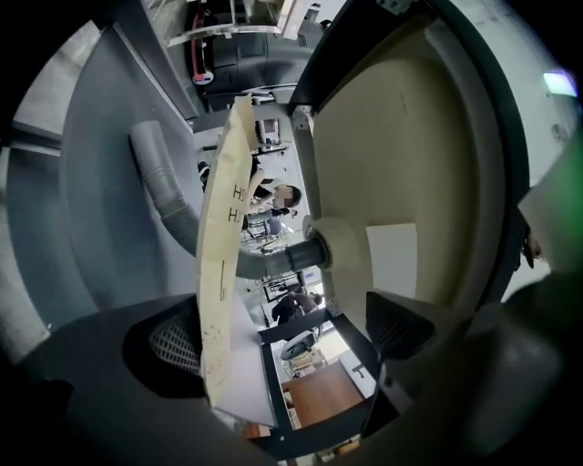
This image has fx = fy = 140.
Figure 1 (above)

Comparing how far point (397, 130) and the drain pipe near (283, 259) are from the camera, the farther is the drain pipe near (283, 259).
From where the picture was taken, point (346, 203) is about 8.2 inches away.
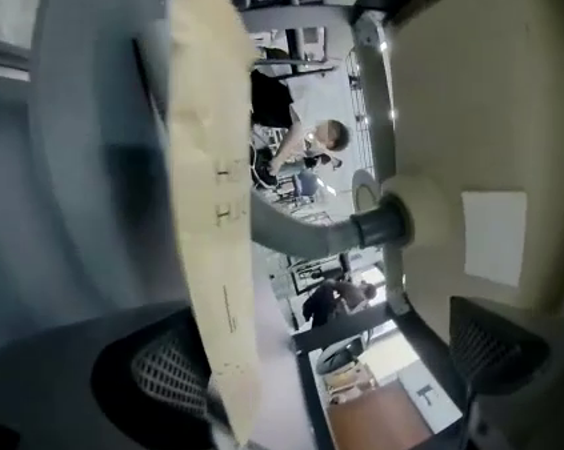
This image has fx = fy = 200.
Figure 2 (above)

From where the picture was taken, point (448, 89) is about 4.2 inches away.
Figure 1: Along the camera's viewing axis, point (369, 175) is 6.0 inches out.
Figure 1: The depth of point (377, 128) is 4.6 inches.
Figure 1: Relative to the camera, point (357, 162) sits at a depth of 6.4 inches.
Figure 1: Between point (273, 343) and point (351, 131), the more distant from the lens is point (273, 343).
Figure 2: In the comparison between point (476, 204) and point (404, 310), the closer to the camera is point (476, 204).
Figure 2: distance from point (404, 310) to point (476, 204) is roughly 15.6 inches
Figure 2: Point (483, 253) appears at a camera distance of 4.7 inches.
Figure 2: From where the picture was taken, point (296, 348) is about 17.7 inches away.
